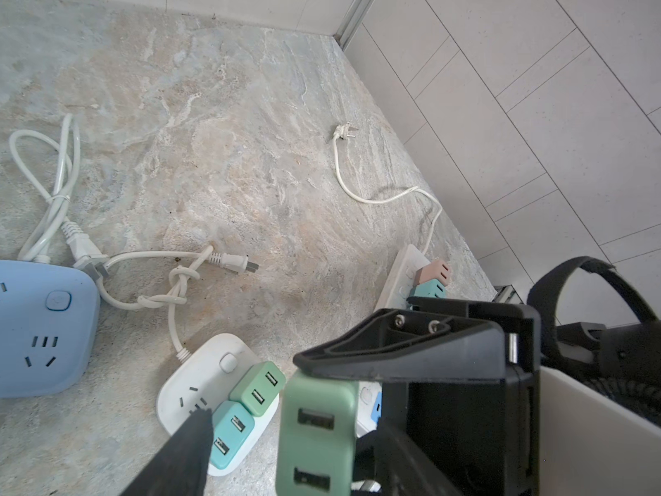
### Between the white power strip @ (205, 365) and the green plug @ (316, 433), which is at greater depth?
That would be the white power strip.

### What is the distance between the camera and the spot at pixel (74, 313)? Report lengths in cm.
About 20.6 centimetres from the camera.

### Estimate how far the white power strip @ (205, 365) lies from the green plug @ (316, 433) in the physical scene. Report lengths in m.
Estimated: 0.200 metres.

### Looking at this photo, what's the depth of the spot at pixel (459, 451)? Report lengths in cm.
Close to 13.2 centimetres.

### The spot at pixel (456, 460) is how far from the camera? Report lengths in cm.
Somewhere near 13.2 centimetres.

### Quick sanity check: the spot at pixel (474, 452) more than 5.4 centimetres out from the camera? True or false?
True.

